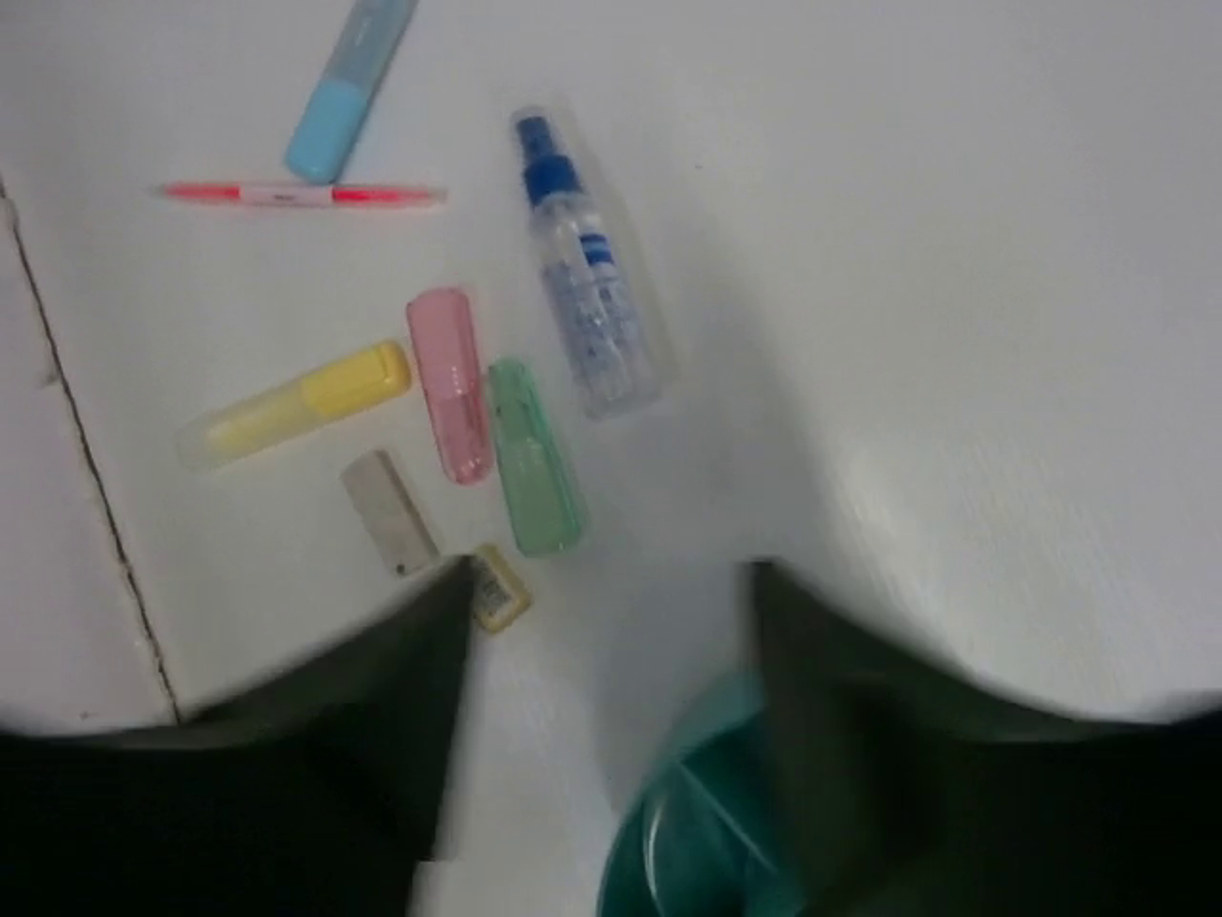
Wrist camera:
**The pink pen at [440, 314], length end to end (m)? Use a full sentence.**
The span of the pink pen at [440, 314] along its longest direction is 0.085 meters.

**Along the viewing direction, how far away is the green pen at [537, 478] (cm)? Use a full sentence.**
Seen from the camera, the green pen at [537, 478] lies at a depth of 31.5 centimeters.

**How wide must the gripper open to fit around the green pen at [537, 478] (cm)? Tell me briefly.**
For the green pen at [537, 478], the width is 2.6 centimeters.

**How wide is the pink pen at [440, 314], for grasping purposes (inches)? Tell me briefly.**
For the pink pen at [440, 314], the width is 1.0 inches.

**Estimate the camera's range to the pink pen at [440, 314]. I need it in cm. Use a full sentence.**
From the lens, the pink pen at [440, 314] is about 32.5 centimeters away.

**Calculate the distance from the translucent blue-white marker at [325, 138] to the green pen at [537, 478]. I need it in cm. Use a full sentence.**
The 3D distance between the translucent blue-white marker at [325, 138] and the green pen at [537, 478] comes to 18.4 centimeters.

